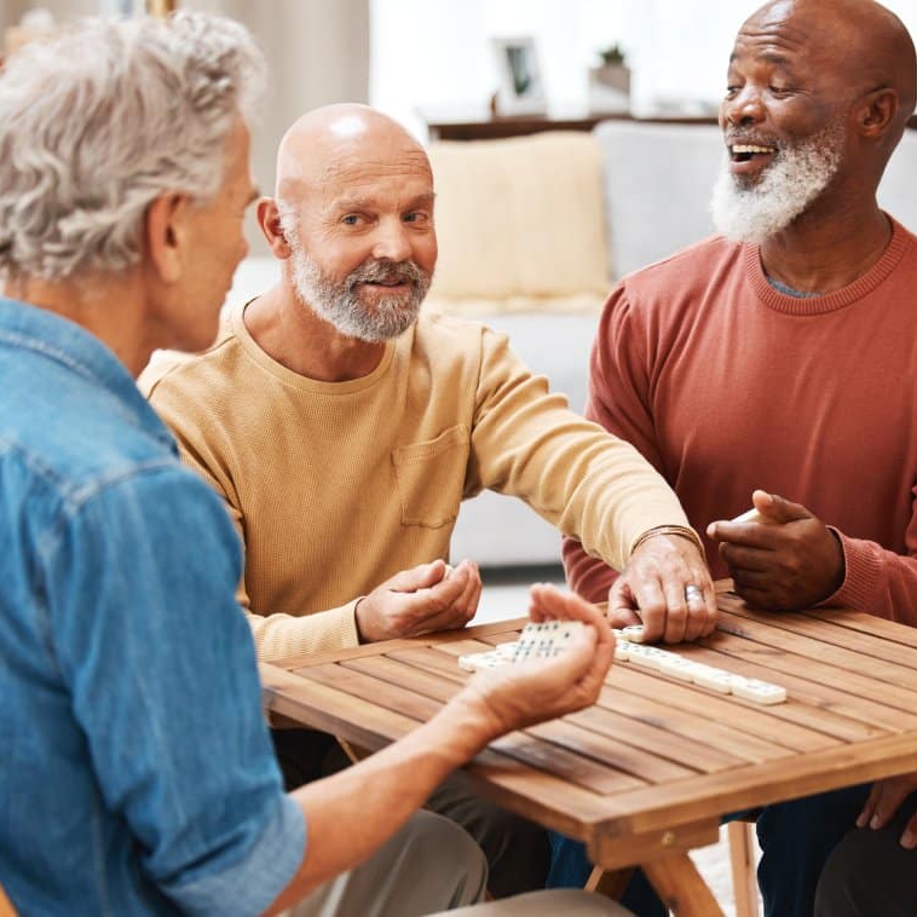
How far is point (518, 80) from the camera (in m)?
5.53
